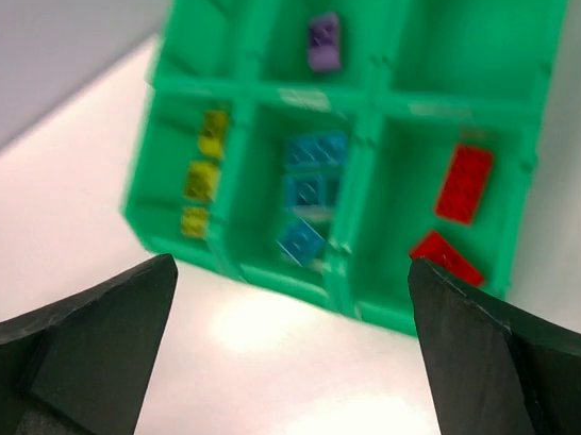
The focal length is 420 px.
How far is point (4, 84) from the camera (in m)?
0.521
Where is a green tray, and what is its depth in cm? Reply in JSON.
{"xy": [449, 40], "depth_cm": 39.6}
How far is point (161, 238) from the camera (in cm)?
45.4
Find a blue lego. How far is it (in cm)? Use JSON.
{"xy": [302, 243], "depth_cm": 39.9}
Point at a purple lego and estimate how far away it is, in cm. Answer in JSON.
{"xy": [324, 27], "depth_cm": 42.8}
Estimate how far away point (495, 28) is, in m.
0.383
